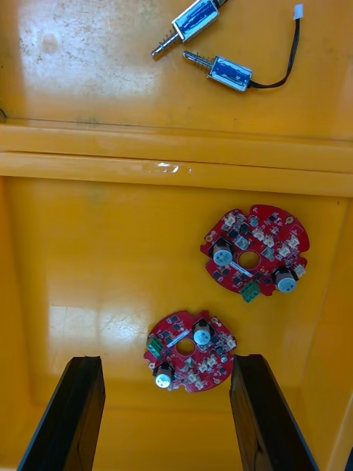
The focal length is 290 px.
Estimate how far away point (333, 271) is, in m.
0.27
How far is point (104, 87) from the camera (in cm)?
22.5
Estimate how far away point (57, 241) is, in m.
0.27
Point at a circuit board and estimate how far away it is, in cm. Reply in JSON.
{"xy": [209, 365], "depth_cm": 29.2}
